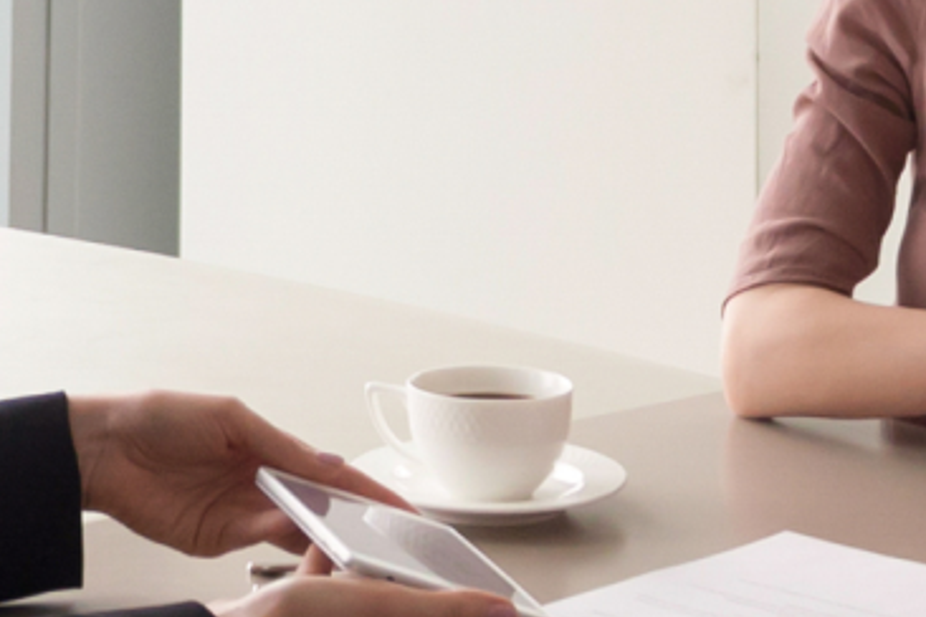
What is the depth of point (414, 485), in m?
1.38
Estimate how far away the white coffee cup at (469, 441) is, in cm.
134.5
